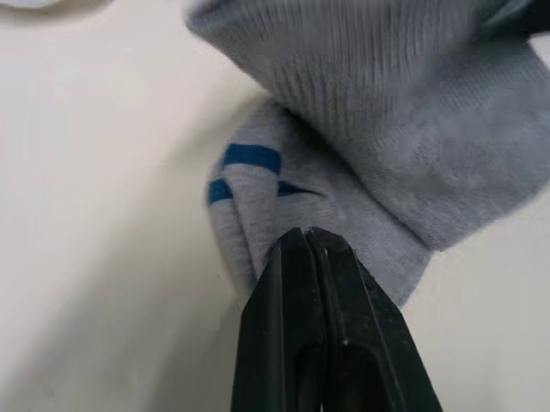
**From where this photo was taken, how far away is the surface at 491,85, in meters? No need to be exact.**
0.11 meters

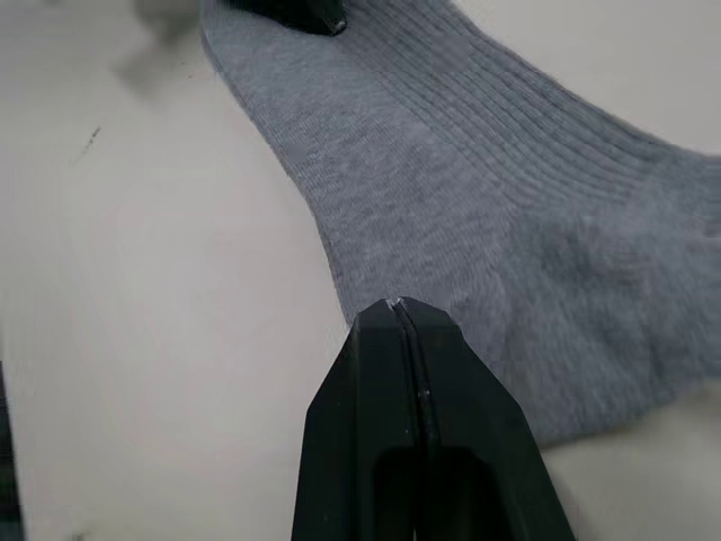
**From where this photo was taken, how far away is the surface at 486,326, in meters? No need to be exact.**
0.10 meters

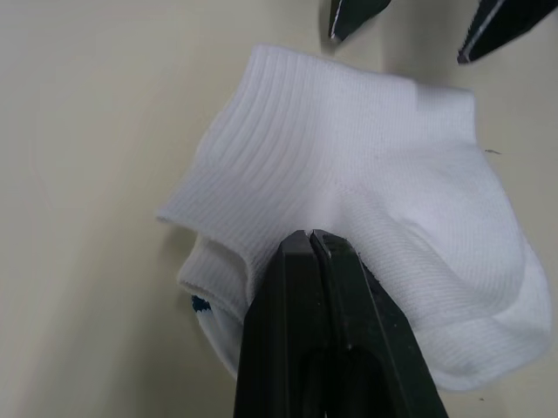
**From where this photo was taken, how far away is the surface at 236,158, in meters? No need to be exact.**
0.09 meters

